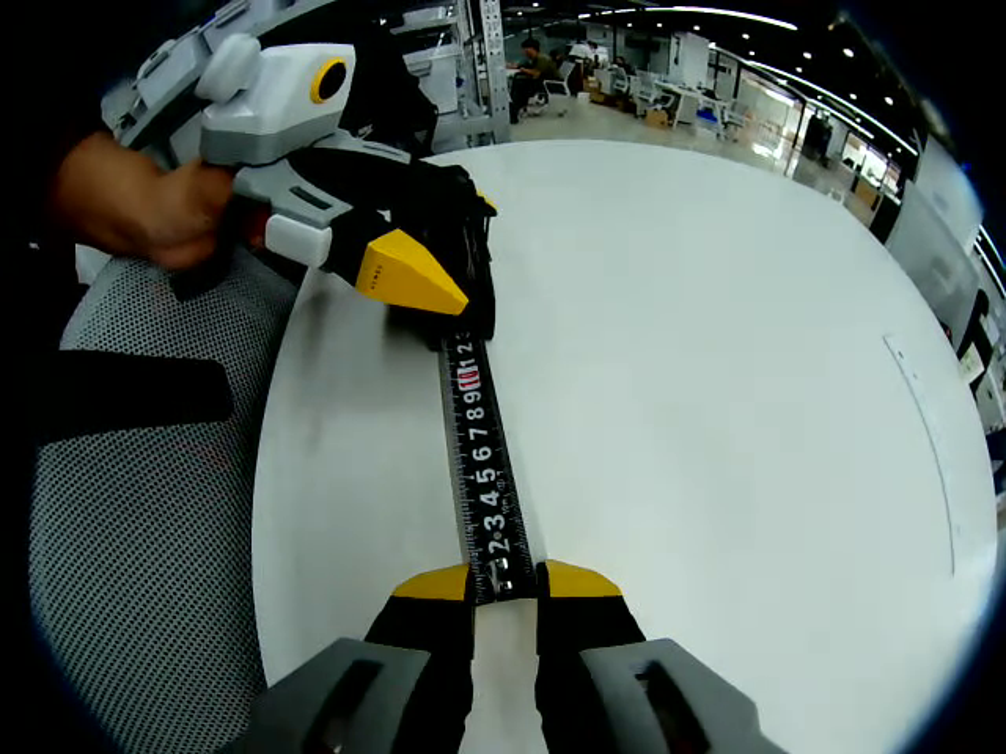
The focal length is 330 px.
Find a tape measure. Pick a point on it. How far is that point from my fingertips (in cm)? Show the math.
Where the fingertips would meet: at (516, 551), depth ≈ 12.5 cm
Tape measure: at (494, 533), depth ≈ 11.2 cm
Ahead = object depth − fingertip depth = 11.2 − 12.5 = -1.3 cm
Right of the fingertips ≈ -0.8 cm
Down from the fingertips ≈ -1.4 cm
Total distance = √(ahead² + right² + down²) = √((-1.3)² + (-0.8)² + (-1.4)²) = 2.1 cm
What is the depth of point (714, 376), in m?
0.16
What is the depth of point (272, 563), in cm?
13.0
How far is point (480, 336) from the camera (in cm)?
17.0
